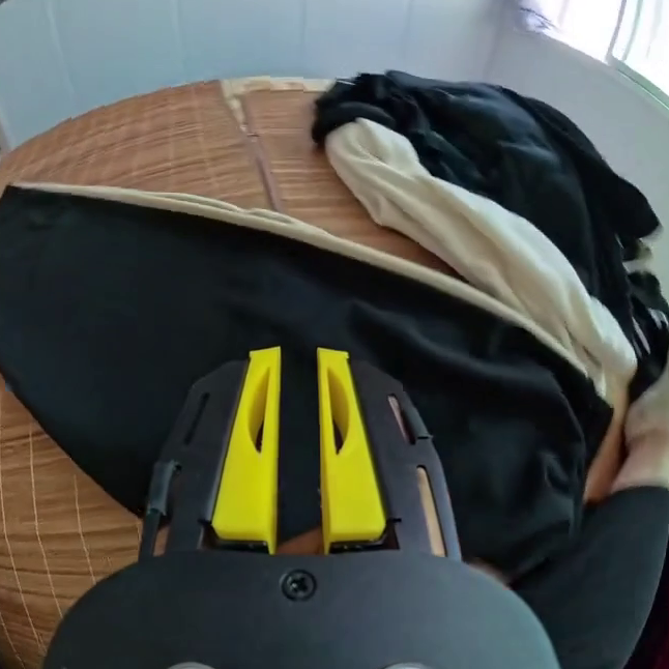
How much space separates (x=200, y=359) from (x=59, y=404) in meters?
0.157

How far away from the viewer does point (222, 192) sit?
0.379 m

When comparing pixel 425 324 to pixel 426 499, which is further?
pixel 425 324

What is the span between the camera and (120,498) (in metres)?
0.170

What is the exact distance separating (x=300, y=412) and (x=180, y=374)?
0.112 m

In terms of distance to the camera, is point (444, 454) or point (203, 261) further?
point (203, 261)

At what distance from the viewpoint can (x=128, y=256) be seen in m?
0.286

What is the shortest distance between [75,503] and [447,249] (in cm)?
47.9

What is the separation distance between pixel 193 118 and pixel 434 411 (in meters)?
0.774

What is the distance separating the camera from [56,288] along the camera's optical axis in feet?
0.826

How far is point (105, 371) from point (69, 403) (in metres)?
0.050

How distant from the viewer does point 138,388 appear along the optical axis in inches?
8.53

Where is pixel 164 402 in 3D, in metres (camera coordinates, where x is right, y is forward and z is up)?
(-0.145, 0.215, -0.055)

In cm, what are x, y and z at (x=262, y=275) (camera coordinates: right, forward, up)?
(-7.2, 28.6, 6.0)

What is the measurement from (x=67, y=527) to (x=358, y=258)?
1.261ft

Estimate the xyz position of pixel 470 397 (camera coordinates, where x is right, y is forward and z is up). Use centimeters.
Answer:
(12.1, 23.7, -5.2)

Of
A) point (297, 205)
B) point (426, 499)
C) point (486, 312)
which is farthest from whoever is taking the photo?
point (297, 205)

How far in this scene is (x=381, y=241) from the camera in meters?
0.369

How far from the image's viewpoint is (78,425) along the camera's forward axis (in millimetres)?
189

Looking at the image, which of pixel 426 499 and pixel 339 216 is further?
pixel 339 216

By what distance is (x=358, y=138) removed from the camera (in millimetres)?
403

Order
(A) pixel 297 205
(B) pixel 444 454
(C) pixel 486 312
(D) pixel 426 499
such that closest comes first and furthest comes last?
(D) pixel 426 499, (B) pixel 444 454, (C) pixel 486 312, (A) pixel 297 205

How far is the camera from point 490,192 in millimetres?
468
